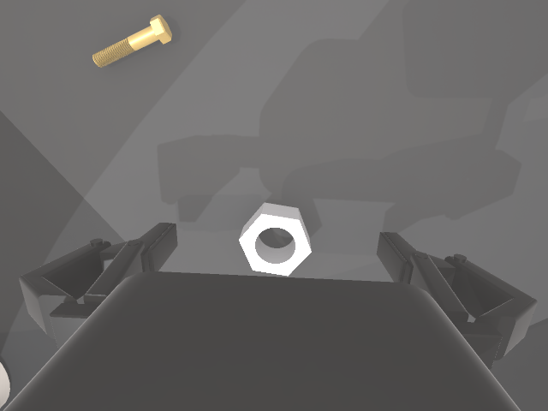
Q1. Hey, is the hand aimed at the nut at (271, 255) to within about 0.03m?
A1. Yes.

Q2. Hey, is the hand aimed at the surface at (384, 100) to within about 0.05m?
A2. No.

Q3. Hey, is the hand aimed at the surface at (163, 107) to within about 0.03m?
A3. No.

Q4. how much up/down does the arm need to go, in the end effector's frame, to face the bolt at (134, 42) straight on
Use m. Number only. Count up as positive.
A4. 0.090

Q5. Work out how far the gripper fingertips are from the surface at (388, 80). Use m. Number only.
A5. 0.092

